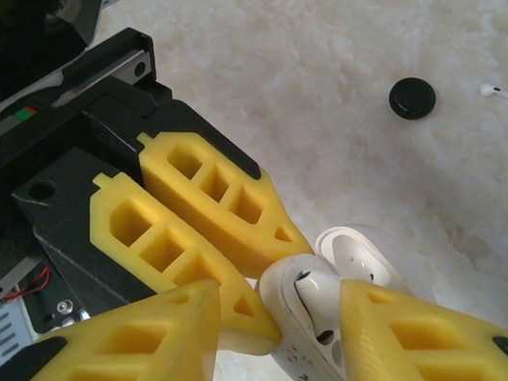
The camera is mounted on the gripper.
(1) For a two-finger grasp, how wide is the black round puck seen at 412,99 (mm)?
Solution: about 50 millimeters
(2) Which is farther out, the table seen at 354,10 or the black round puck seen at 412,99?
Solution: the table
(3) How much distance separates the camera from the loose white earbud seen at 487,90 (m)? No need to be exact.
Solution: about 0.41 meters
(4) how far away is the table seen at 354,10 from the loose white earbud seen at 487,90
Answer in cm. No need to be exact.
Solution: about 19 centimeters
